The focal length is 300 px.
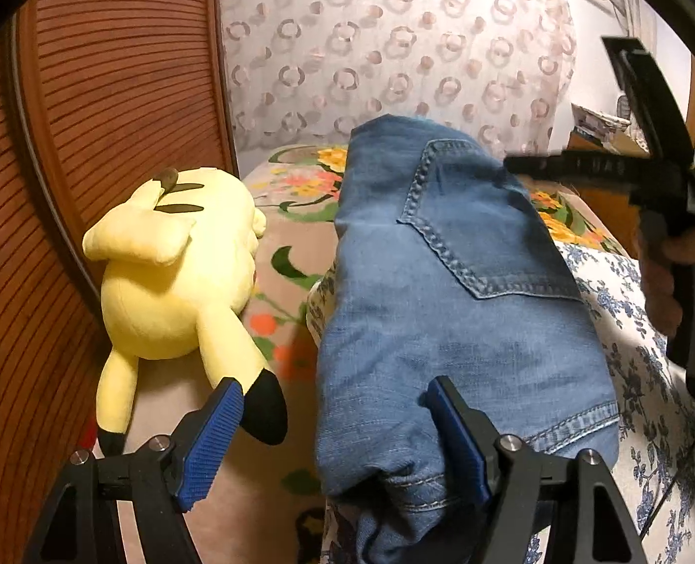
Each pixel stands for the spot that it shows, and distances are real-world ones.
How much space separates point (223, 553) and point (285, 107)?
6.382 feet

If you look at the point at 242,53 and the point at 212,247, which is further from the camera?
the point at 242,53

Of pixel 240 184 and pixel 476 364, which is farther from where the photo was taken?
pixel 240 184

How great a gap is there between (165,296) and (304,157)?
892 mm

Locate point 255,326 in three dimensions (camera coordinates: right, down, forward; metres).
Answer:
(-0.132, 0.063, 0.423)

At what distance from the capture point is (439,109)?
159.1 cm

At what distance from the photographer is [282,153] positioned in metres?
1.075

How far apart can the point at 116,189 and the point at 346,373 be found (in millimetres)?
564

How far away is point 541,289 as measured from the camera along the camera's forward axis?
14.4 centimetres

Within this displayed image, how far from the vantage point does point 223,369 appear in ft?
0.883

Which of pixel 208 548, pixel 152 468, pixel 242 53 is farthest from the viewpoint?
pixel 242 53

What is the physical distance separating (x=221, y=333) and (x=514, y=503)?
29.7 cm

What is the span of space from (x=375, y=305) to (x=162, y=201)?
42.3 centimetres

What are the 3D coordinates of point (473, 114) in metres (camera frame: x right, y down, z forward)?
(0.788, -1.058, 1.581)

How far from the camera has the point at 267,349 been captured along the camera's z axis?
0.402m

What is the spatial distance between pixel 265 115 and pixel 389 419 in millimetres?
1935

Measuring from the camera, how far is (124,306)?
0.273 metres

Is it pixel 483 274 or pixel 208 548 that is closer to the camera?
pixel 483 274

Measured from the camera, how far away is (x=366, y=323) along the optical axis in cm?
12.9

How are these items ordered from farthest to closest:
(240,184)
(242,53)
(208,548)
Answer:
(242,53) > (240,184) > (208,548)

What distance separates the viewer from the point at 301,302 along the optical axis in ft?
1.525

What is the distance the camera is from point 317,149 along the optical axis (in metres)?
1.101

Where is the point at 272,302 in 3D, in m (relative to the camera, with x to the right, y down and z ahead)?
(-0.114, 0.031, 0.457)
